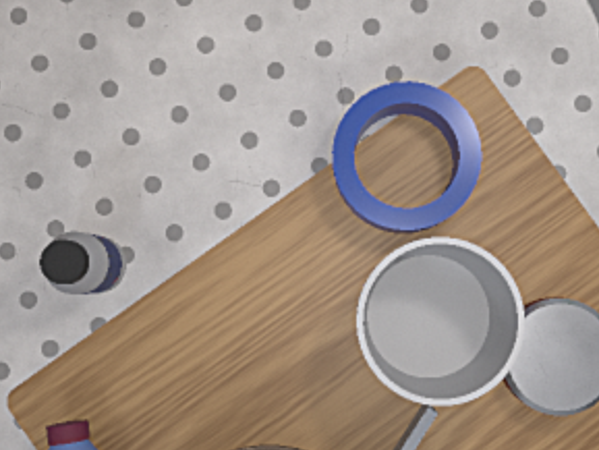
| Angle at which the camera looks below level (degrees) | 86 |
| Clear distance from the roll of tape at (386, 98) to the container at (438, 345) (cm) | 1.0 |
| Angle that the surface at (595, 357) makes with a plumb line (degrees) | 90 |
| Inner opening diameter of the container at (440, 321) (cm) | 10.2 |
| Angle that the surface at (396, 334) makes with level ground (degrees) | 0 |
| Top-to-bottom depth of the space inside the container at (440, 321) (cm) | 9.7 |
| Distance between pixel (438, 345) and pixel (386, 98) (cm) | 18.8 |
